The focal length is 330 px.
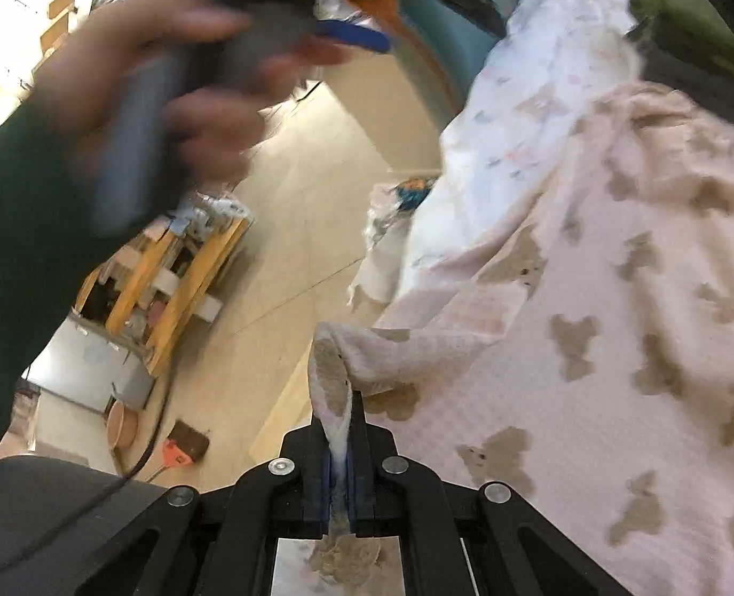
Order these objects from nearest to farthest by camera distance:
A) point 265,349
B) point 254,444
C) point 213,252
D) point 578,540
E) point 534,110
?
1. point 578,540
2. point 534,110
3. point 254,444
4. point 265,349
5. point 213,252

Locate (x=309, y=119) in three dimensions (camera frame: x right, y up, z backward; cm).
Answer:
(-35.6, 119.2, -193.4)

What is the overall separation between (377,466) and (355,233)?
1056mm

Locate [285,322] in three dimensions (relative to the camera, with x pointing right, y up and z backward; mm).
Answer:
(-277, -81, -1095)

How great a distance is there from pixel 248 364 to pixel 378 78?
0.99 meters

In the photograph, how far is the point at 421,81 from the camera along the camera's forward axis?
321 mm

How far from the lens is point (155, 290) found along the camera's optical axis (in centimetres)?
131.2

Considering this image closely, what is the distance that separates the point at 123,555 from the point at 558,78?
47.5 cm

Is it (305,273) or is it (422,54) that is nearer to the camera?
(422,54)

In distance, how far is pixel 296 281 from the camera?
1.16 meters

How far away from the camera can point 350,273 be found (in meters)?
1.03

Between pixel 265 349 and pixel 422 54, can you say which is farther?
pixel 265 349

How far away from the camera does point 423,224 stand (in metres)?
0.29

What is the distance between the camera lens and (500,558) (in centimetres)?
4.7

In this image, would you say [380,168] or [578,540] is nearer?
[578,540]

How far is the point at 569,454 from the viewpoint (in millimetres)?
144

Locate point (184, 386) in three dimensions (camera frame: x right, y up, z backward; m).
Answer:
(-0.820, -0.395, -1.289)

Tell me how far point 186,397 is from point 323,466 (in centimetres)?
145.9

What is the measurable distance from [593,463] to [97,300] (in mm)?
1935

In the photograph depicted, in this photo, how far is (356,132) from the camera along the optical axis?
1.48 meters

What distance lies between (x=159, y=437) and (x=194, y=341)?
0.52 metres

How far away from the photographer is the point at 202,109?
0.09 m

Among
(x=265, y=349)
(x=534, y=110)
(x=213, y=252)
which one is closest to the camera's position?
(x=534, y=110)
